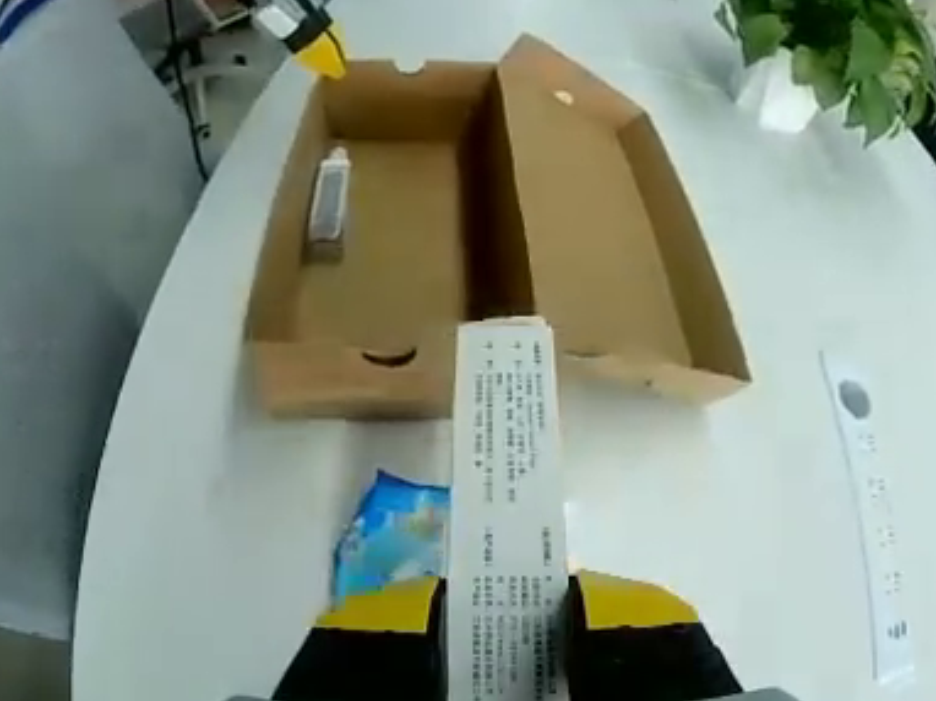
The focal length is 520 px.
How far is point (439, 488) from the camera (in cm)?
25.8
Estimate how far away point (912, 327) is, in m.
0.457
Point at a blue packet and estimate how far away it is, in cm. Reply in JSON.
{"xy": [395, 538], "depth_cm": 25.4}
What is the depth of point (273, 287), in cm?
28.5
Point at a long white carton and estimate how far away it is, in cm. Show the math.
Pixel: (505, 513)
Endpoints: (449, 540), (564, 540)
Apparent span = 564 - 449 = 115 px
Physical span: about 2.7 cm
Distance = focal length * physical span / apparent span = 520 * 2.7 / 115 = 12.2 cm
